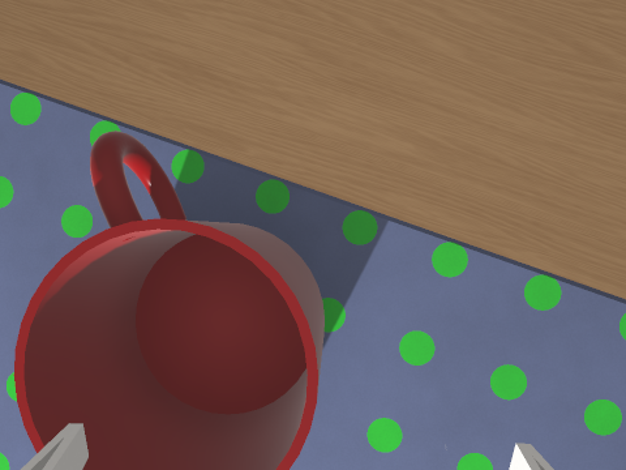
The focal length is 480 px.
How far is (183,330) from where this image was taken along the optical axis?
0.210m

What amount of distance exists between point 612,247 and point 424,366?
2.483ft

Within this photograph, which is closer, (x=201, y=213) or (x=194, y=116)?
(x=201, y=213)

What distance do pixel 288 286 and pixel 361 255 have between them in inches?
3.34

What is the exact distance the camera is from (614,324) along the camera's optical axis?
0.676 feet

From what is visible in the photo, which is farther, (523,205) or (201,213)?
(523,205)

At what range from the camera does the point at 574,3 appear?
81.7 centimetres

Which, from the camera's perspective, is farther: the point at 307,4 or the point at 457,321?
the point at 307,4

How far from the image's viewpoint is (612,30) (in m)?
0.815

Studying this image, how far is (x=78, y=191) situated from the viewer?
0.708 ft

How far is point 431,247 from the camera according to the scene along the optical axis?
0.686ft

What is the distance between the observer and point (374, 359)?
0.211 metres

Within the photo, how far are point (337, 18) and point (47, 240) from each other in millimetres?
742

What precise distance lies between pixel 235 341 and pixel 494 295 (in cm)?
11.3

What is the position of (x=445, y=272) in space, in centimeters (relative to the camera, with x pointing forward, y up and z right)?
(20.9, -1.6, 5.7)

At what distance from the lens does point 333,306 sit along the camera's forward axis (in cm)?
21.1

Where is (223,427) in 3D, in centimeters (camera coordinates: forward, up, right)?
(19.5, -7.9, -3.7)

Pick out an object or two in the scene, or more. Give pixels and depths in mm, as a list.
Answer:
- mug (171,336): 211 mm
